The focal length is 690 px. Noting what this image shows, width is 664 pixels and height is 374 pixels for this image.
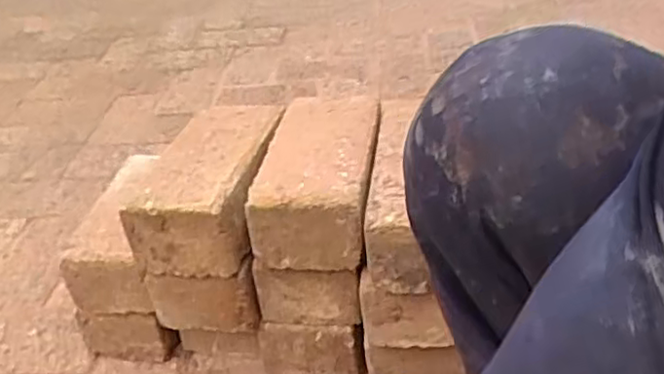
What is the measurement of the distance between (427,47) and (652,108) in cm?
125.0

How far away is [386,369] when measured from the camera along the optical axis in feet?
2.356

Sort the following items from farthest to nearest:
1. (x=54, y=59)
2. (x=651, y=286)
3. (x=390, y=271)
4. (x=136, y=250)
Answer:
1. (x=54, y=59)
2. (x=136, y=250)
3. (x=390, y=271)
4. (x=651, y=286)

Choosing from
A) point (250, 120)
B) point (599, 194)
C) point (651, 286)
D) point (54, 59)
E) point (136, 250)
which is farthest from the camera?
point (54, 59)

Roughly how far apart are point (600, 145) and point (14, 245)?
37.52 inches

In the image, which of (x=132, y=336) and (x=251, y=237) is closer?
(x=251, y=237)

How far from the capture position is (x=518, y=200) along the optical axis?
0.842 ft

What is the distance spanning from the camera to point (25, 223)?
1055mm

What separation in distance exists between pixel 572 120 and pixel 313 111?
50.9 cm

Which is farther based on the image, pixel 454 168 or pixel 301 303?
pixel 301 303

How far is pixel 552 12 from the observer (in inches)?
62.47

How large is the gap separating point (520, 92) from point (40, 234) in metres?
0.942

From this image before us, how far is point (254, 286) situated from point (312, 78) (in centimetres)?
81.5

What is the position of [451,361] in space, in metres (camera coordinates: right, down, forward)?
(0.122, 0.179, 0.705)

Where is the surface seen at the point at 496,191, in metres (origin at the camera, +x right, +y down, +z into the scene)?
(0.062, 0.002, 0.261)

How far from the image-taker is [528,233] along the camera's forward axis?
26.3 cm

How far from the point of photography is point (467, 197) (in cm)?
27.0

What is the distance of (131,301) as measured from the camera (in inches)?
28.74

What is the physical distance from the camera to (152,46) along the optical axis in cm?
162.9

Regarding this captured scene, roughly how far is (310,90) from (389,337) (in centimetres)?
82.9

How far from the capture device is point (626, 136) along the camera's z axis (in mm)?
250

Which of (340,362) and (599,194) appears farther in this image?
(340,362)

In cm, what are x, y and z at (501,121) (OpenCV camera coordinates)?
(6.4, -2.5, 25.9)
